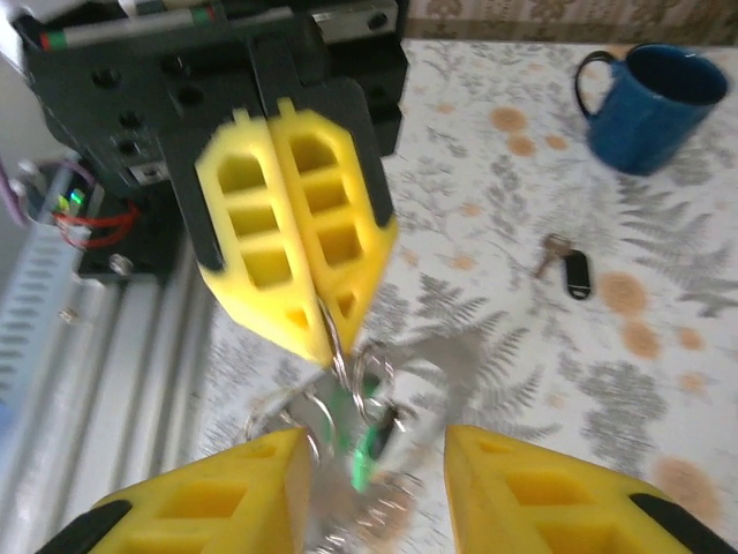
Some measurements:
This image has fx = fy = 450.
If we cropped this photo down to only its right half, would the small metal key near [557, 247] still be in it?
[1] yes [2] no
1
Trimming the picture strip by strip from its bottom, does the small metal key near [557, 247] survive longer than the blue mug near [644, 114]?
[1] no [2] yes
1
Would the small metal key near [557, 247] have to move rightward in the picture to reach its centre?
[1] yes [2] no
2
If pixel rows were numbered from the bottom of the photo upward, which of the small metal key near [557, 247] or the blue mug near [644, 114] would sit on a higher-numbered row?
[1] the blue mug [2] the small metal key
1
